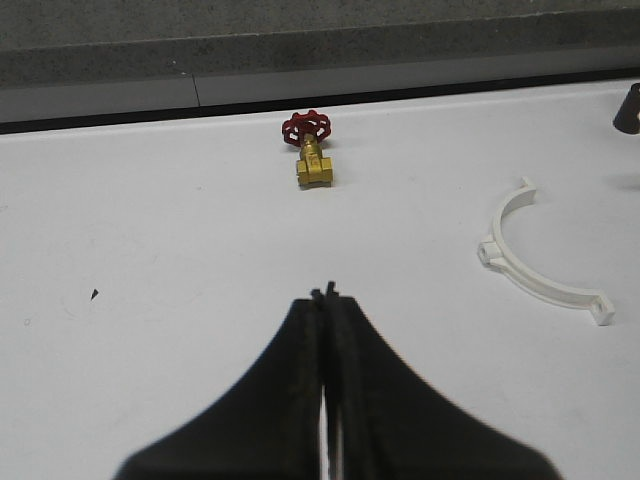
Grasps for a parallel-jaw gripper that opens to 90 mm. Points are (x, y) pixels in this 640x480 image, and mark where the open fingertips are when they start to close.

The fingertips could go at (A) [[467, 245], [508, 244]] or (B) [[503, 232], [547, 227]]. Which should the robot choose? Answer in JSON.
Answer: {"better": "A", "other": "finger_hits_object"}

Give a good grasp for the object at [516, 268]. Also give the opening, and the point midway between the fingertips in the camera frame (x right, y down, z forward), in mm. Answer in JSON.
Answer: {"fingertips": [[470, 258], [515, 252]], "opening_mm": 41, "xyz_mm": [147, 33, 422]}

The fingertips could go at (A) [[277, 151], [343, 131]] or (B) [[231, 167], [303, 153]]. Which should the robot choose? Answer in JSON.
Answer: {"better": "A", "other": "finger_hits_object"}

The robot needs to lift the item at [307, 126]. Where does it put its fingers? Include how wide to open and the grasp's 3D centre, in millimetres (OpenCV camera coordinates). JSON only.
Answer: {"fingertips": [[288, 158], [329, 150]], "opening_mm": 43, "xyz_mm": [-12, -65, 501]}

